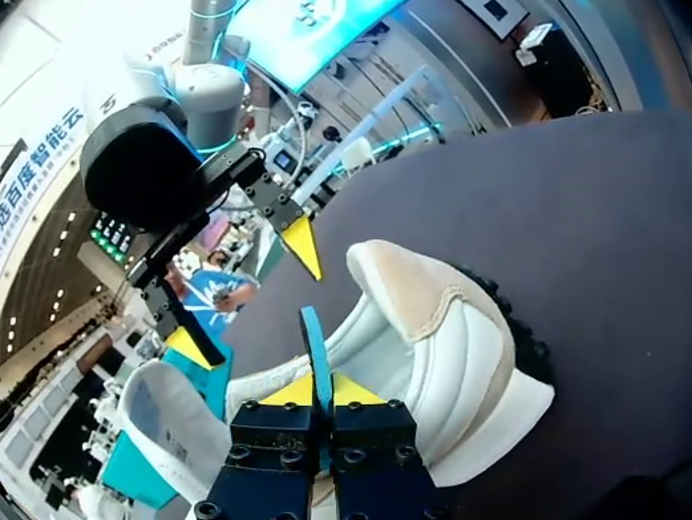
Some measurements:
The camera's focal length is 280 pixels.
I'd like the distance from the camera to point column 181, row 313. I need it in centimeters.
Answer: 16.5
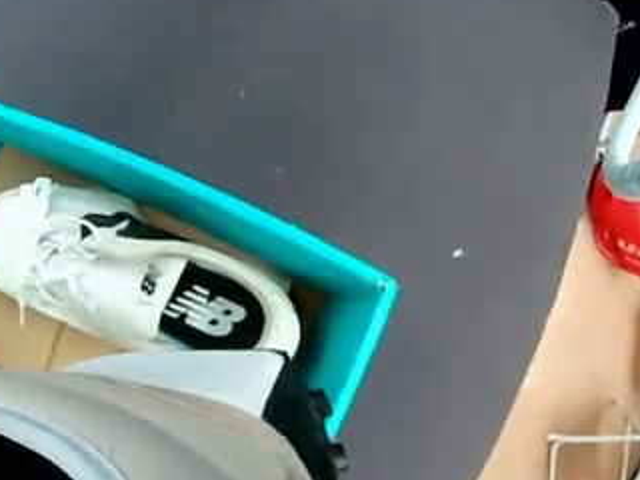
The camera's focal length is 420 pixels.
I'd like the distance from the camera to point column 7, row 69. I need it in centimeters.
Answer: 33.7
